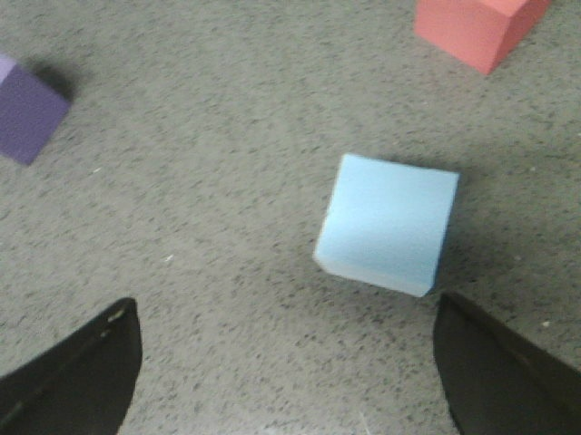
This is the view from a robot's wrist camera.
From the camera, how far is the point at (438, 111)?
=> 0.302 m
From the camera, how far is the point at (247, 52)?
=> 0.348 m
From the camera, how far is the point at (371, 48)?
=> 0.326 m
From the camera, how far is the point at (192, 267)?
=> 0.306 m
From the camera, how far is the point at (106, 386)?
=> 0.096 m
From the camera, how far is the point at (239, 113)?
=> 0.333 m
